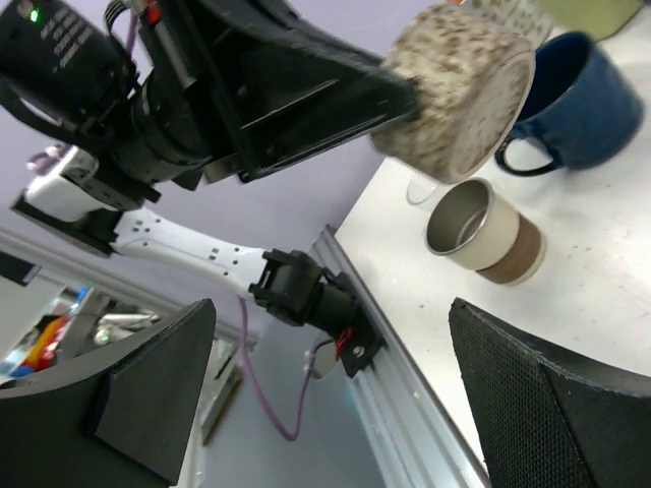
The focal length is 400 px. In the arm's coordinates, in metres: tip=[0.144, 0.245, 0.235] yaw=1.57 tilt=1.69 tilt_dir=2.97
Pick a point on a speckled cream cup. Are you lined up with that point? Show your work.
Speckled cream cup: at (469, 66)
Where the gripper would land if lowered straight down: (645, 460)
Gap right in the image ~ 0.086 m, after correcting for the viewing angle (in raw pixels, the point is left of the landing spot)
Gap up in the image ~ 0.051 m
Image right, in the arm's axes = (cos(yaw), sin(yaw)) = (cos(1.57), sin(1.57)) = (0.001, 1.000)
Image up, in the arm's axes = (-sin(yaw), cos(yaw)) = (-1.000, 0.001)
Move = gap right * image right + gap up * image up = 0.086 * (0.001, 1.000) + 0.051 * (-1.000, 0.001) = (-0.051, 0.086) m
Goal = tip + move = (0.144, 0.245) + (-0.051, 0.086) = (0.093, 0.331) m
Length of the move = sqrt((-0.051)**2 + 0.086**2) = 0.100 m
Lined up (within 0.02 m)? 0.100 >= 0.02, so no
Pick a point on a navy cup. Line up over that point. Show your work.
Navy cup: at (582, 111)
Where the gripper would land if lowered straight down: (645, 460)
Gap right in the image ~ 0.115 m, after correcting for the viewing angle (in raw pixels, the point is left of the landing spot)
Gap up in the image ~ 0.208 m
Image right, in the arm's axes = (cos(yaw), sin(yaw)) = (cos(1.57), sin(1.57)) = (0.001, 1.000)
Image up, in the arm's axes = (-sin(yaw), cos(yaw)) = (-1.000, 0.001)
Move = gap right * image right + gap up * image up = 0.115 * (0.001, 1.000) + 0.208 * (-1.000, 0.001) = (-0.208, 0.115) m
Goal = tip + move = (0.144, 0.245) + (-0.208, 0.115) = (-0.064, 0.360) m
Length of the move = sqrt((-0.208)**2 + 0.115**2) = 0.238 m
Lined up to begin with (within 0.02 m)? 0.238 >= 0.02, so no
